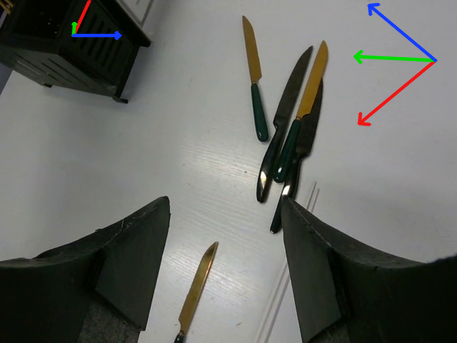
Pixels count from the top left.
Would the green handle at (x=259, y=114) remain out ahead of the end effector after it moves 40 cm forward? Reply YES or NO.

NO.

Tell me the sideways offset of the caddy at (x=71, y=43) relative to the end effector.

I'd say 18.9 cm to the left.

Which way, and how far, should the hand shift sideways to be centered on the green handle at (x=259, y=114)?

Roughly 3.6 cm to the right.

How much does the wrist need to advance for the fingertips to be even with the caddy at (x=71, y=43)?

24.0 cm along the approach axis.

